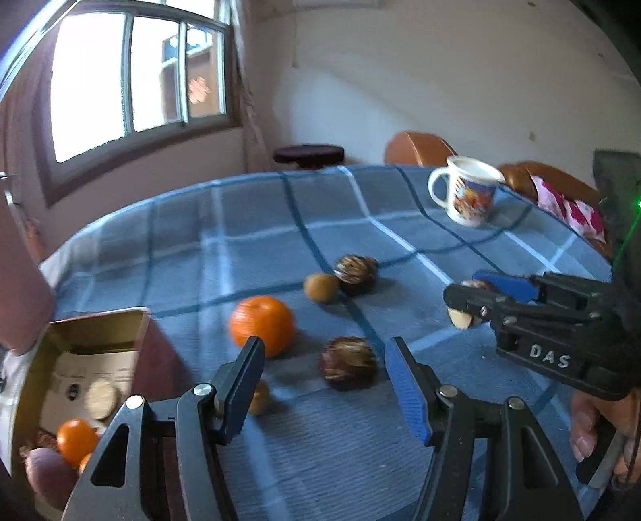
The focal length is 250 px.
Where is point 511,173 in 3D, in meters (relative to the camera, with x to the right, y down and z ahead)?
(1.806, -0.870, 1.723)

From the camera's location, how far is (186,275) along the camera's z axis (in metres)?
0.250

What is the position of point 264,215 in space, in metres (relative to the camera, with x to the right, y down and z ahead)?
(-0.075, -0.061, 0.326)

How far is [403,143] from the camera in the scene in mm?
1355

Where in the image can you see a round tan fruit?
[101, 399]

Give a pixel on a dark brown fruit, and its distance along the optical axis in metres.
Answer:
(348, 363), 0.141 metres

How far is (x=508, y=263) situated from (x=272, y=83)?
8.583 feet

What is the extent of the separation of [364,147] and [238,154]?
1233 millimetres

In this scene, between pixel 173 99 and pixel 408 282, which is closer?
pixel 408 282

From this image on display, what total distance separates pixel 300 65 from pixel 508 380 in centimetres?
268.8

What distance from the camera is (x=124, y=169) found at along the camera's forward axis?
91.0 cm

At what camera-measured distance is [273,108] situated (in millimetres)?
2171

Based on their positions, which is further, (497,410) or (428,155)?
(428,155)

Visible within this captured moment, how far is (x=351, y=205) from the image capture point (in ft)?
1.187

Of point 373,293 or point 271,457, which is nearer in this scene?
point 271,457

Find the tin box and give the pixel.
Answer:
(99, 326)

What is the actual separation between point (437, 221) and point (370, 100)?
7.302ft

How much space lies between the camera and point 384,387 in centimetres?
14.5

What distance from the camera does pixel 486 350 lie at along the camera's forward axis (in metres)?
0.161

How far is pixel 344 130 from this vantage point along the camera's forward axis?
2221 mm
